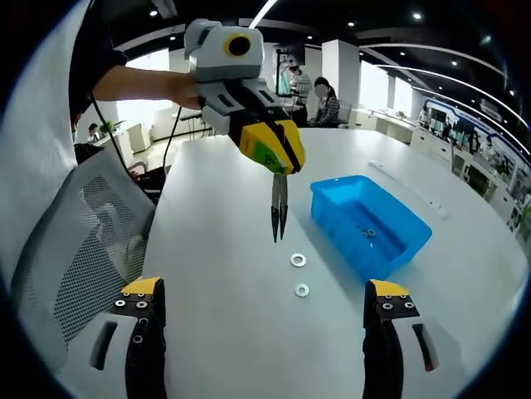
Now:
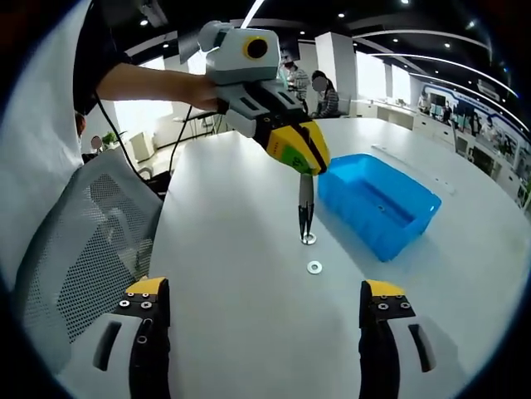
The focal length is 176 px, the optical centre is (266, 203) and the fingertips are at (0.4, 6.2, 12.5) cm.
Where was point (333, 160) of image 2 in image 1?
[329, 180]
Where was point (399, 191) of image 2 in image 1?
[392, 217]
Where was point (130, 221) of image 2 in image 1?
[123, 225]
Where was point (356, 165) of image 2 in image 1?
[352, 187]
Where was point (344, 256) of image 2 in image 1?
[333, 282]
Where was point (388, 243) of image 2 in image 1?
[376, 270]
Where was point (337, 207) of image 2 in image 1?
[329, 230]
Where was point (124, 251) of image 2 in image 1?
[116, 255]
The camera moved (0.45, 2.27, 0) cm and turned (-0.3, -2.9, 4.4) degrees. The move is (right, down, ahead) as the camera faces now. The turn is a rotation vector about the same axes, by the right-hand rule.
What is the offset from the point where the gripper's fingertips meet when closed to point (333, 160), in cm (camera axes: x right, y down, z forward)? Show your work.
In image 1: (329, 180)
Lens distortion: too large to triangulate
Depth by eye ≈ 25.2 cm
Right of the camera ≈ 10.3 cm
Down from the camera ≈ -6.7 cm
Offset = (right, down, depth) - fingertips = (10.3, -6.7, 25.2) - (0.4, 6.2, 12.5) = (9.9, -12.9, 12.7) cm
Is that point where the fingertips would close? no
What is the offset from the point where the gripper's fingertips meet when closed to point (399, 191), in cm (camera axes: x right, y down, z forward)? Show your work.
In image 1: (392, 217)
Lens distortion: too large to triangulate
Depth by eye ≈ 21.5 cm
Right of the camera ≈ 20.7 cm
Down from the camera ≈ -1.9 cm
Offset = (right, down, depth) - fingertips = (20.7, -1.9, 21.5) - (0.4, 6.2, 12.5) = (20.3, -8.1, 9.0) cm
Is that point where the fingertips would close? no
